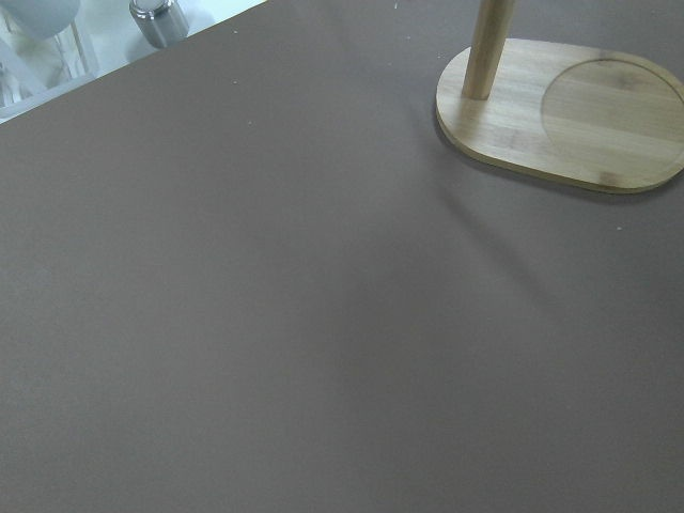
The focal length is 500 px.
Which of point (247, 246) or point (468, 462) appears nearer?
point (468, 462)

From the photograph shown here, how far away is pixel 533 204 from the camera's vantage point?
40.6 centimetres

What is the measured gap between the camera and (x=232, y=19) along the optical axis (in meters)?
0.504

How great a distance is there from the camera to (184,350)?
0.388 meters

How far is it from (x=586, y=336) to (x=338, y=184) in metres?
0.228

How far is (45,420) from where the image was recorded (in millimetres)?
377

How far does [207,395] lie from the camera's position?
37.4cm

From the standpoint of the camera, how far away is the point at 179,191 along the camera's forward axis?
17.26 inches

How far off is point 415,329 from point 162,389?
0.646ft

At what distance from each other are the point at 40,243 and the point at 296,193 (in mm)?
228

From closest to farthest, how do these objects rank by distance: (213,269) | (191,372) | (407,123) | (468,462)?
1. (468,462)
2. (191,372)
3. (213,269)
4. (407,123)

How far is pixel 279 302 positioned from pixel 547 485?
23.0cm

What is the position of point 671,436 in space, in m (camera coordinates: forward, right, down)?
(0.337, 0.225, 0.121)

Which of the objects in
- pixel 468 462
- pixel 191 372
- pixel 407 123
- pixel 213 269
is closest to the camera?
pixel 468 462

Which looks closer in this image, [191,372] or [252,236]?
[191,372]

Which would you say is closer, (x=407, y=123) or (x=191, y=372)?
(x=191, y=372)

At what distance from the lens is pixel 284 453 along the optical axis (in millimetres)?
355

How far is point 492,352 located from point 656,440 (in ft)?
0.398

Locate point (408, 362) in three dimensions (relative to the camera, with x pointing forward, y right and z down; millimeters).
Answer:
(370, 49, 77)

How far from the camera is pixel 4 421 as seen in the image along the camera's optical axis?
0.379 metres

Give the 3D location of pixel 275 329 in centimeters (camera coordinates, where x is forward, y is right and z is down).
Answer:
(38.7, -5.2, 5.5)

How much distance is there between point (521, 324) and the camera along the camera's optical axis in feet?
1.223

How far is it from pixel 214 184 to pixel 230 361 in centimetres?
15.8
